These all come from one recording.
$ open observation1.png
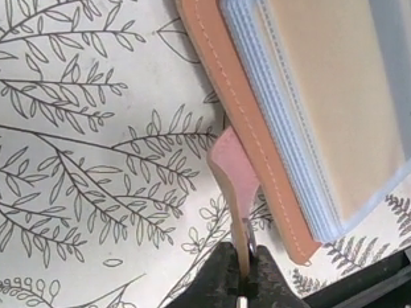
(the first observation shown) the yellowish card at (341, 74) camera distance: 17.3 cm
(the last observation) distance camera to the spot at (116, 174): 15.6 cm
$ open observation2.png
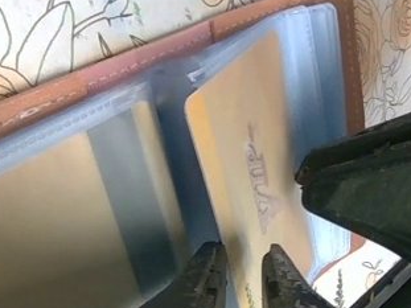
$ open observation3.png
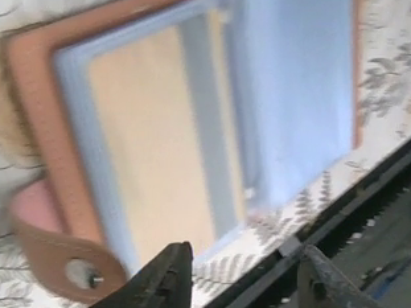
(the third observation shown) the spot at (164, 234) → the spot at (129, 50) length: 6.6 cm
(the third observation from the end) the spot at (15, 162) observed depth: 14.0 cm
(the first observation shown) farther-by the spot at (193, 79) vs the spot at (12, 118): 2.3 cm
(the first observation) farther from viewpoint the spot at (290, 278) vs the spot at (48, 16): the spot at (290, 278)
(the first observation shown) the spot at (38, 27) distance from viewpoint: 13.4 cm
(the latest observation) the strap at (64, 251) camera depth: 14.4 cm
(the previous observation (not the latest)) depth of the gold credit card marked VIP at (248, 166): 16.1 cm
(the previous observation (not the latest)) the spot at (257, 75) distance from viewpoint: 15.9 cm
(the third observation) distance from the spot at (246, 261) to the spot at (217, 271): 1.8 cm
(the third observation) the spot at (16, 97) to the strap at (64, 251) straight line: 4.6 cm
